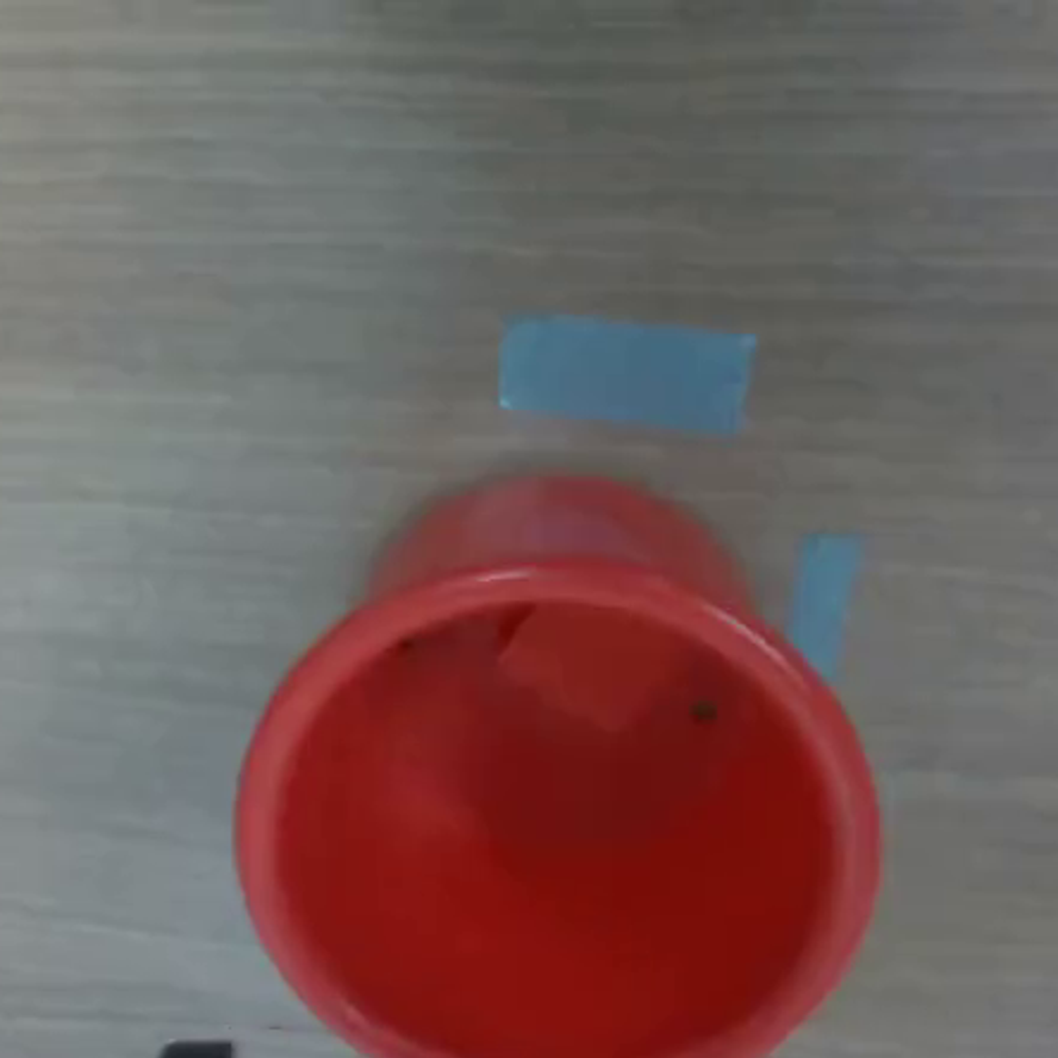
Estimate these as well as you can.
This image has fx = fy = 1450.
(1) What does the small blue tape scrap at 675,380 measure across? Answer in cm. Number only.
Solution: 1.8
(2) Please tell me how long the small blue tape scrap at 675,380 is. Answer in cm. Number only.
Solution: 4.4
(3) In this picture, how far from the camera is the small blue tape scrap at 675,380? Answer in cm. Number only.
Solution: 26.4
